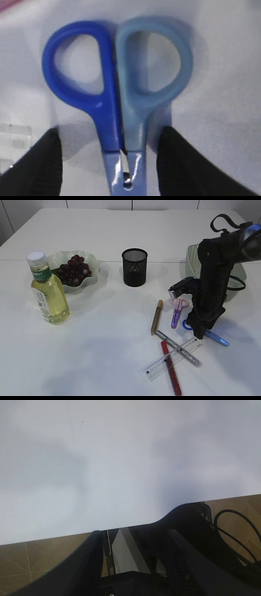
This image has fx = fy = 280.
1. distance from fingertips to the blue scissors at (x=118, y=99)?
about 21 mm
